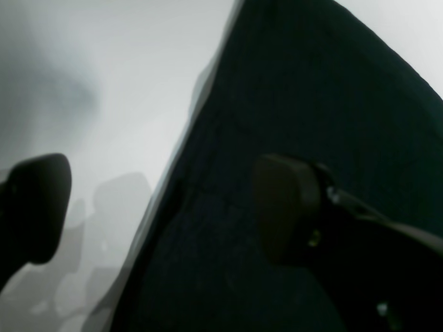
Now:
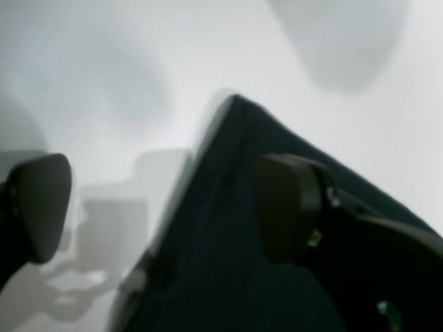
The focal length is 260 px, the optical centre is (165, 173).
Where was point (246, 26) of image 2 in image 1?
out of view
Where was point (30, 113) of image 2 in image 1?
out of view
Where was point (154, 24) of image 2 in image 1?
out of view
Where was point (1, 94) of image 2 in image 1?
out of view
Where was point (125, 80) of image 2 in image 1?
out of view
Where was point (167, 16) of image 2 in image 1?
out of view
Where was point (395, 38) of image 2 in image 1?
out of view
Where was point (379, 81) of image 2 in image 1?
out of view
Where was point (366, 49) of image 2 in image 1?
out of view
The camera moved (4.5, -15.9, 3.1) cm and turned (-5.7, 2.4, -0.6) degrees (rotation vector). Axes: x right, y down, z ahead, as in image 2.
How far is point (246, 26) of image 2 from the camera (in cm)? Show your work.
Same point in image 1: out of view, so can't triangulate
Estimated depth ≈ 16.8 cm
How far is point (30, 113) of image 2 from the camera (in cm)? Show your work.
Same point in image 1: out of view, so can't triangulate
Estimated depth ≈ 14.3 cm
